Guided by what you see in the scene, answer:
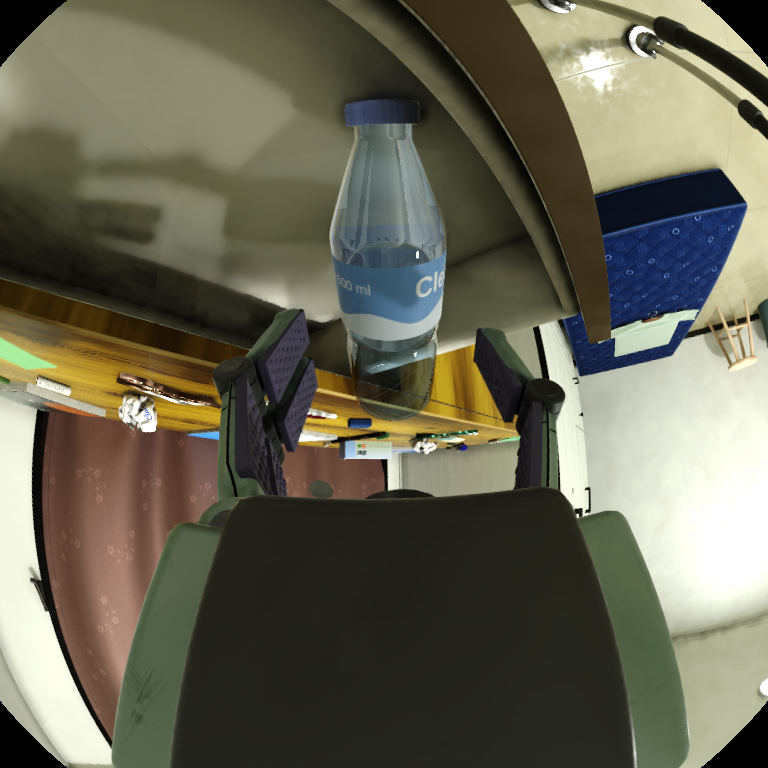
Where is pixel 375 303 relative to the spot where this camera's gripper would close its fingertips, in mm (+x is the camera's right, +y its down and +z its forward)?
(-9, -31, 17)

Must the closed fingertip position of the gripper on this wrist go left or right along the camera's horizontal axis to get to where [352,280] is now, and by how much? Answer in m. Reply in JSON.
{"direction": "left", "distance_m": 0.020}

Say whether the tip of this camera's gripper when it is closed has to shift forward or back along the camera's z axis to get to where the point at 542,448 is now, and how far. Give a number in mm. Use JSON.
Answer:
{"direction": "back", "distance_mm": 59}

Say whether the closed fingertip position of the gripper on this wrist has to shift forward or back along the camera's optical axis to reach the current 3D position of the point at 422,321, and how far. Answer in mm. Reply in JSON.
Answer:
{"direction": "forward", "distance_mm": 31}

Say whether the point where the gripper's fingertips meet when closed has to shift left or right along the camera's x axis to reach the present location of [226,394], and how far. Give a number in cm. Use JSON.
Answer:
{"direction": "left", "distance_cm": 5.3}

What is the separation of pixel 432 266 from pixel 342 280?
0.047 metres

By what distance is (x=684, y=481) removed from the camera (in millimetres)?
1452

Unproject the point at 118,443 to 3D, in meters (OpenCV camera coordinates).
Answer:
(-0.517, 0.116, 0.415)

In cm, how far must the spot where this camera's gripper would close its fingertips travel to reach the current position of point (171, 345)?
12.8

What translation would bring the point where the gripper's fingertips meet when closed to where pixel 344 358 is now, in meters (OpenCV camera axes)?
(-0.047, -0.017, 0.188)

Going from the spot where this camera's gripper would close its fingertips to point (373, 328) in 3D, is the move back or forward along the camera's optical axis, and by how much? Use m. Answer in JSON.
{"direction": "forward", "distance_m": 0.030}

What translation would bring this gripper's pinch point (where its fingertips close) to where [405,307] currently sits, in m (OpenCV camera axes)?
(0.007, -0.029, 0.019)

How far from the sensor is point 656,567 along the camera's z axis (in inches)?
55.31

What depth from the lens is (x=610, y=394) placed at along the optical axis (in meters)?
2.070

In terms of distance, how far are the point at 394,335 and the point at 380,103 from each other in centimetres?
11.9

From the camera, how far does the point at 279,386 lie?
4.04 inches

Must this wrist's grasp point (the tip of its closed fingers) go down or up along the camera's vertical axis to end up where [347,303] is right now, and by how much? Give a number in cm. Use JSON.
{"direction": "up", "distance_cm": 3.4}

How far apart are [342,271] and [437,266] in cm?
4.9

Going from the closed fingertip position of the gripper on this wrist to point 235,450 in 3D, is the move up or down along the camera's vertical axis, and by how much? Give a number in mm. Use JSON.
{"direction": "down", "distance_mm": 25}

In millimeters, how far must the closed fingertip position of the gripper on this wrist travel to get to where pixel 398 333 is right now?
36
